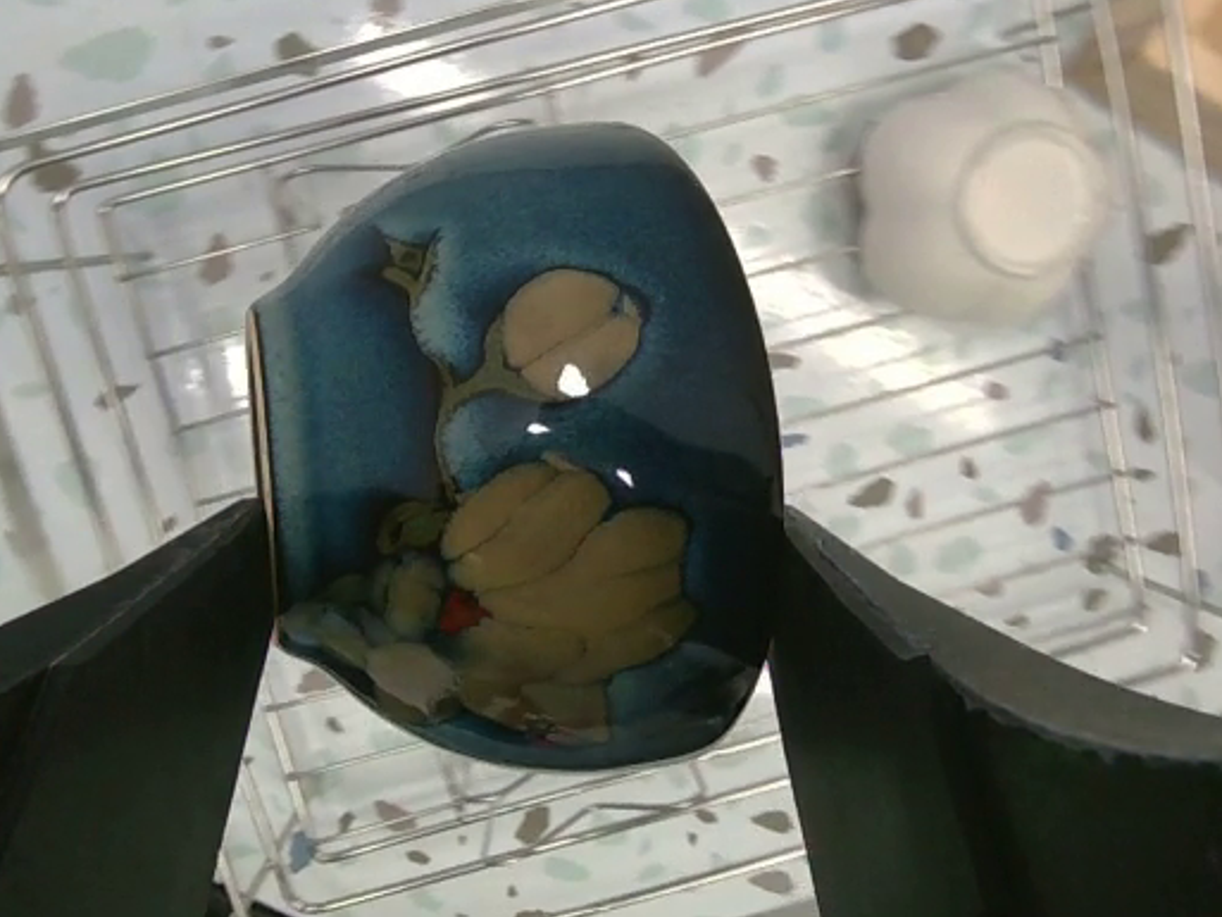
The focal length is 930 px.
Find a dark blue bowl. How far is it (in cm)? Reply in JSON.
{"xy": [520, 465], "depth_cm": 11.9}
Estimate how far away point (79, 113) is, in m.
0.357
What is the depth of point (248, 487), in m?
0.381
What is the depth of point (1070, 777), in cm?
5.6
